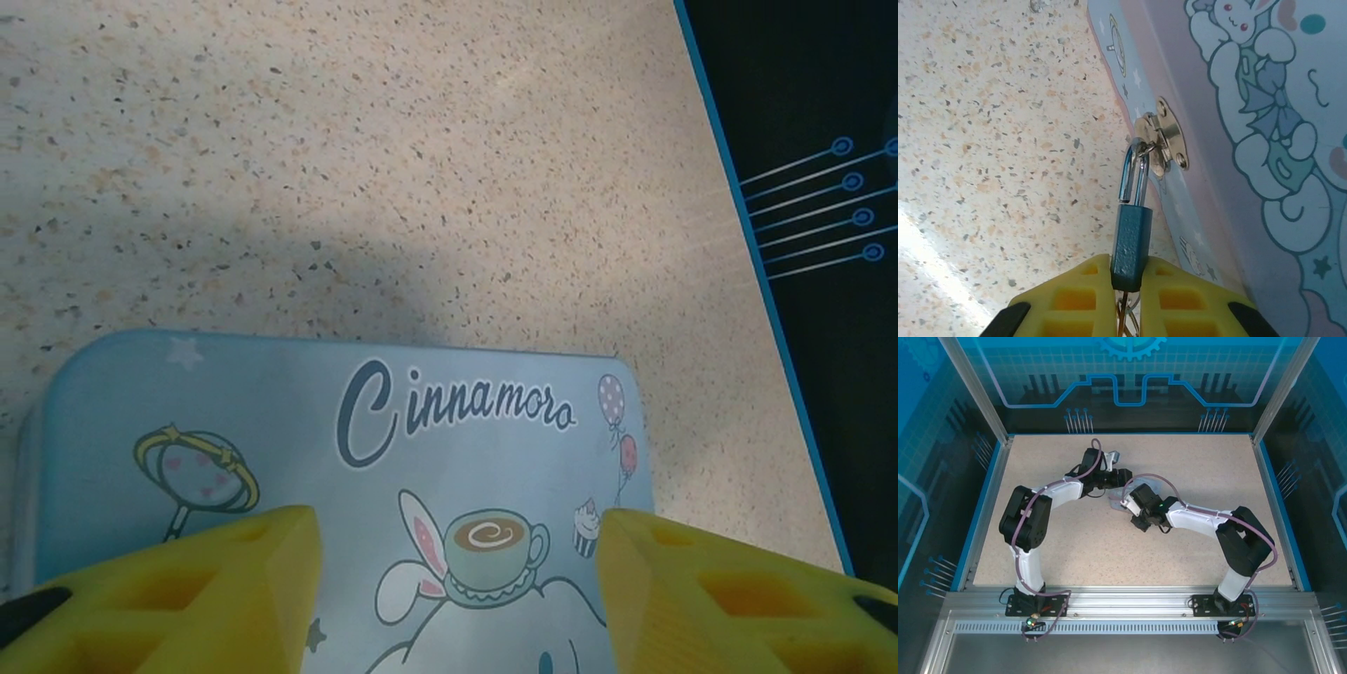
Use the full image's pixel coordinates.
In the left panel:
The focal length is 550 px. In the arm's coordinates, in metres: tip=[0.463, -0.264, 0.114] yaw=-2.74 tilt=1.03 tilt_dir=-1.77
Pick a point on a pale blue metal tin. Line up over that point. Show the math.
Pale blue metal tin: pixel (128, 395)
Where the gripper would land: (397, 533)
Error right in the picture ≈ -0.049 m
Error up in the picture ≈ 0.021 m
Picture right, in the arm's axes = (cos(yaw), sin(yaw)) = (cos(-2.74), sin(-2.74)) = (-0.920, -0.391)
Picture up, in the arm's axes = (-sin(yaw), cos(yaw)) = (0.391, -0.920)
Move = error right × picture right + error up × picture up = -0.049 × (-0.920, -0.391) + 0.021 × (0.391, -0.920) = (0.053, 0.000) m
Target = tip + move = (0.463, -0.264) + (0.053, 0.000) = (0.516, -0.264) m
Distance to move = √(0.053² + 0.000²) = 0.053 m
Already lined up (within 0.02 m)? 0.053 ≥ 0.02, so no
